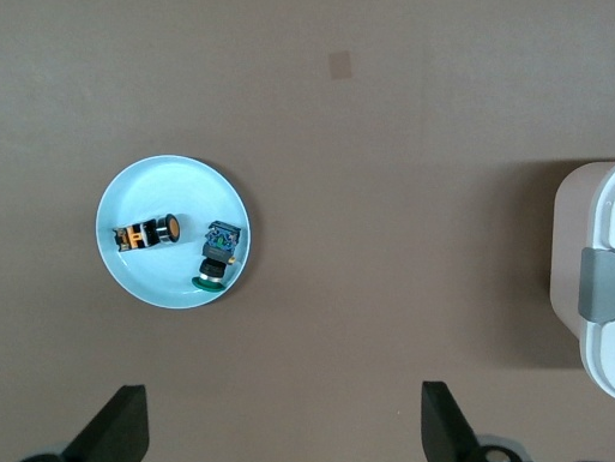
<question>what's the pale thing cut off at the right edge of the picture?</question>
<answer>a white container with a grey latch</answer>
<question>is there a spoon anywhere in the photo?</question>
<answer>no, there isn't one</answer>
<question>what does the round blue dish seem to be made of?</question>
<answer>it looks like it's made of smooth plastic.</answer>
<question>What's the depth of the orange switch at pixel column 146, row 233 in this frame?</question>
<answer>Maybe 531 mm.</answer>
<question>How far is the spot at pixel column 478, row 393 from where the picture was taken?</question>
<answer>The depth is 581 mm.</answer>
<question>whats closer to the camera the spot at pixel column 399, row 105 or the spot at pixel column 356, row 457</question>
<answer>The spot at pixel column 399, row 105, by the look of it.</answer>
